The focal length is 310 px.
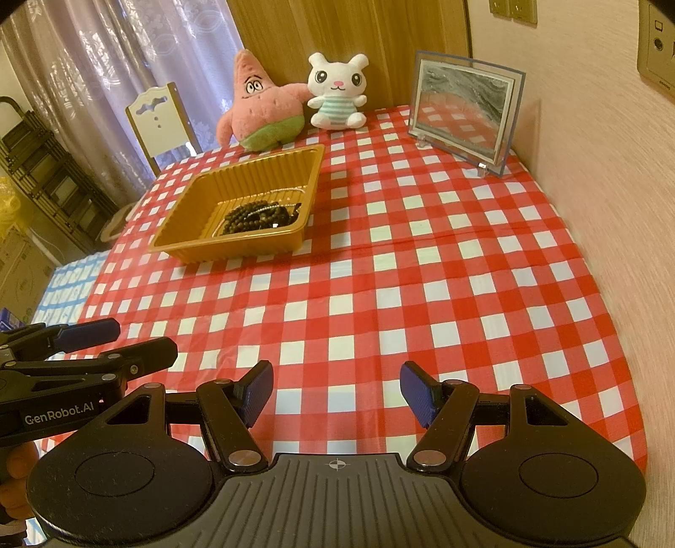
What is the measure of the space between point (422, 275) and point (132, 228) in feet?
2.048

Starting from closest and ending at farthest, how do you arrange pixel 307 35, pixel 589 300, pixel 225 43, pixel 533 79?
pixel 589 300 < pixel 533 79 < pixel 307 35 < pixel 225 43

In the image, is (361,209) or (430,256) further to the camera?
(361,209)

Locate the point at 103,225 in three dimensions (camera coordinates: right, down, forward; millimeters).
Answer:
(-1745, -490, 1848)

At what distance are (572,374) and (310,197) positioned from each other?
0.364 m

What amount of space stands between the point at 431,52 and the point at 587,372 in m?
0.517

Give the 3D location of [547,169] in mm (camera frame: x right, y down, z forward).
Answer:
(315, -182, 372)

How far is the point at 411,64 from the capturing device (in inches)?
22.03

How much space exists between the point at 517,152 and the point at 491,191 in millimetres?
148

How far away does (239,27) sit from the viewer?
1.587 ft

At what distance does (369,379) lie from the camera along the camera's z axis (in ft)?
0.968

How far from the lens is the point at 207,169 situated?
2.203 ft

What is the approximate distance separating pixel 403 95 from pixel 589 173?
1.652ft

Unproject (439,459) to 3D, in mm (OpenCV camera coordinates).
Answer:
(21, 35, 56)

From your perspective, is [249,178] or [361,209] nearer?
[361,209]

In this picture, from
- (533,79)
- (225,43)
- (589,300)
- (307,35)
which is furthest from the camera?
(225,43)

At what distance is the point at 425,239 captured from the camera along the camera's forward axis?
38.5 cm

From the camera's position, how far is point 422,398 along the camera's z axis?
0.098m

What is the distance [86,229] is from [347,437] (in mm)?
2384

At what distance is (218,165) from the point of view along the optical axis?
66.6 centimetres

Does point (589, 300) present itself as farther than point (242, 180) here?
No

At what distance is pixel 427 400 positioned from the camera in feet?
0.308

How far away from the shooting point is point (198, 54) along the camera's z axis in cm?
110.9
